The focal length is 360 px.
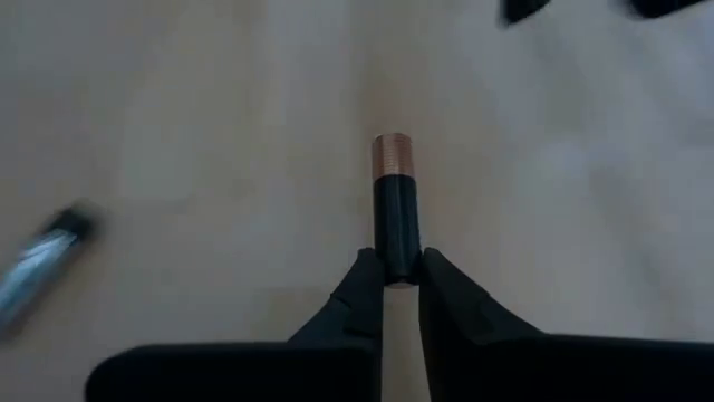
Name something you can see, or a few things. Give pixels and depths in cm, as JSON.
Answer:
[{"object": "silvery battery", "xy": [40, 262], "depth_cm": 10.9}]

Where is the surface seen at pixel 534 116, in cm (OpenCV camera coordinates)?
(9.5, -4.7, 19.5)

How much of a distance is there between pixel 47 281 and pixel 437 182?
0.470 ft

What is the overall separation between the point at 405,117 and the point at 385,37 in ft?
0.18

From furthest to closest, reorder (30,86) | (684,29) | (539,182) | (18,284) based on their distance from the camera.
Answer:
(684,29) → (539,182) → (30,86) → (18,284)

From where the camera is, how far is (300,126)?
0.16 meters

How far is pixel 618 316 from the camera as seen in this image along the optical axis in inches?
5.90

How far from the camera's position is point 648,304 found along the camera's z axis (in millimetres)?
156

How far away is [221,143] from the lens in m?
0.14

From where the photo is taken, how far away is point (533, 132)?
7.45 inches

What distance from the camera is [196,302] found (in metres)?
0.12

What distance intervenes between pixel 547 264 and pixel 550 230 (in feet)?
0.06

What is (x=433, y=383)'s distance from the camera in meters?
0.08

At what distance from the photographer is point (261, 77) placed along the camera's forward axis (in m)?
0.16

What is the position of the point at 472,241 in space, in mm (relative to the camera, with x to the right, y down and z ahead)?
(47, 16, 150)

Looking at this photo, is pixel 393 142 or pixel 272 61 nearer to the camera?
pixel 393 142

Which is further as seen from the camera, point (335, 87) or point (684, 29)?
point (684, 29)

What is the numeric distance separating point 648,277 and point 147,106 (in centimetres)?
22.9
